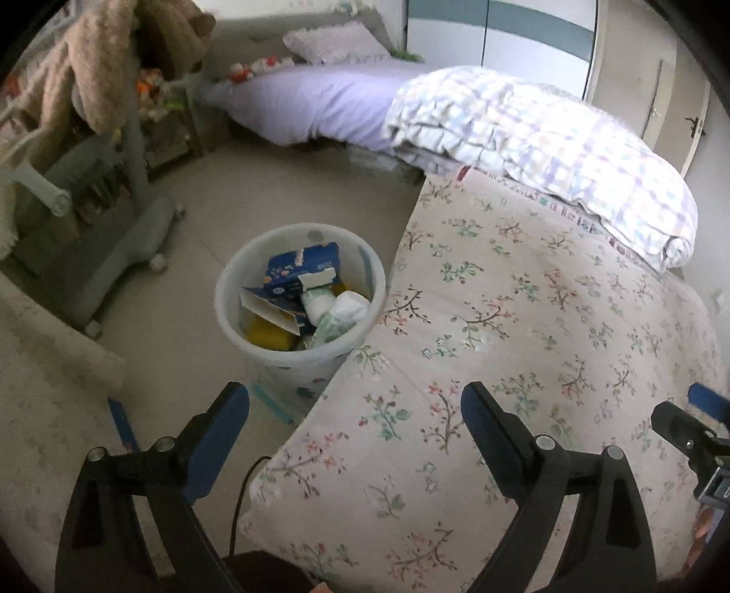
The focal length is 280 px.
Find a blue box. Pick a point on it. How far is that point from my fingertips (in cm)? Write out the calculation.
Where the fingertips would meet: pixel (356, 381), depth ≈ 13.1 cm
Blue box: pixel (292, 273), depth ≈ 30.6 cm
Ahead = object depth - fingertip depth = 30.6 - 13.1 = 17.5 cm
Right of the fingertips ≈ -7.1 cm
Down from the fingertips ≈ -7.4 cm
Straight-line distance = √(ahead² + right² + down²) = √(17.5² + (-7.1)² + (-7.4)²) = 20.3 cm
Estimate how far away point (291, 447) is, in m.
0.19
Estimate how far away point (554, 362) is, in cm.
22.1
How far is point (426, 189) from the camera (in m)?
0.36
